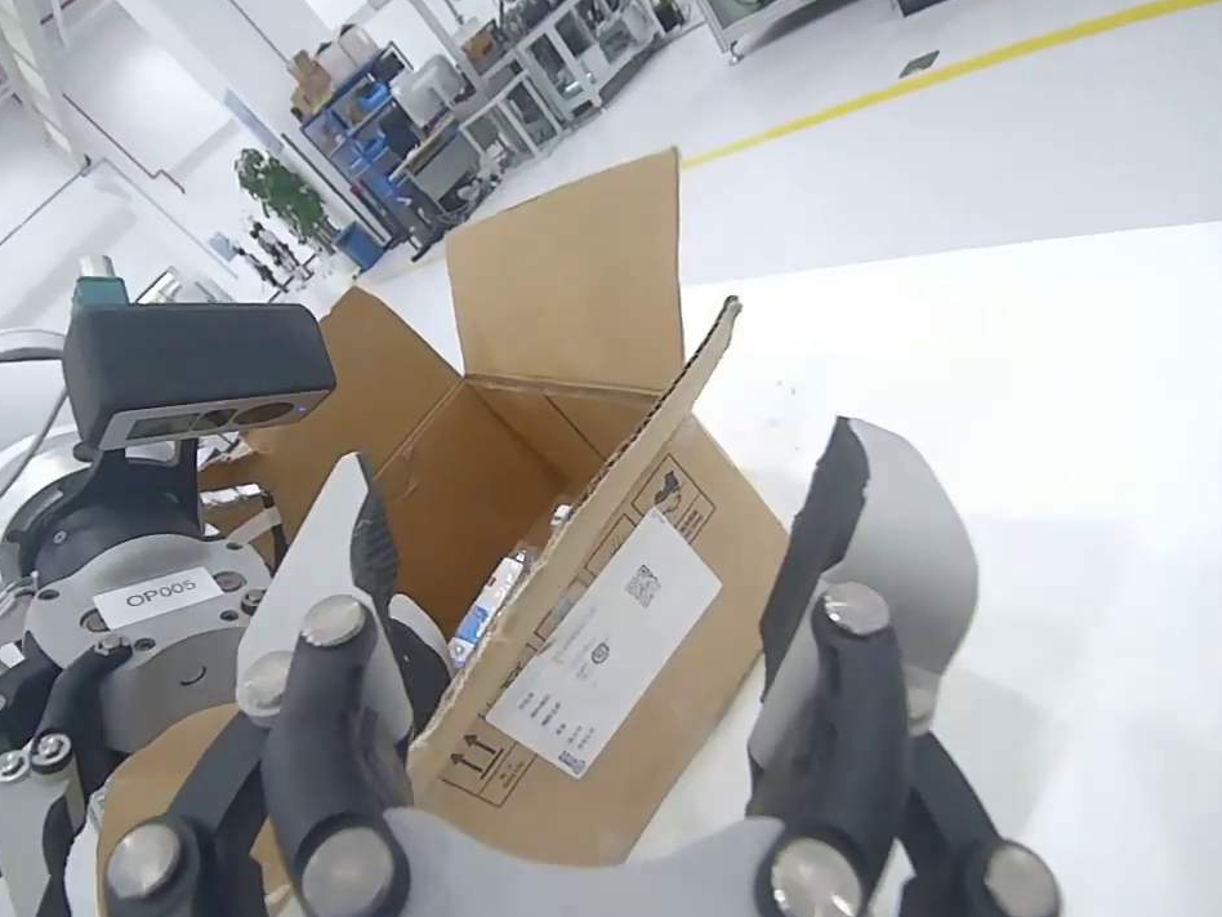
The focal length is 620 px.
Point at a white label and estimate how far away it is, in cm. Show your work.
Location: (610, 642)
Edges: (531, 750), (690, 545)
Apparent size = √((690 - 531)² + (750 - 545)²) = 259 px
Real size ≈ 12.9 cm
Distance = focal length × real size / apparent size = 620 × 12.9 / 259 = 30.9 cm
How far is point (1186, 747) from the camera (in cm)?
22.8
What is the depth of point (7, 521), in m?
0.22
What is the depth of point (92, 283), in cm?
16.8
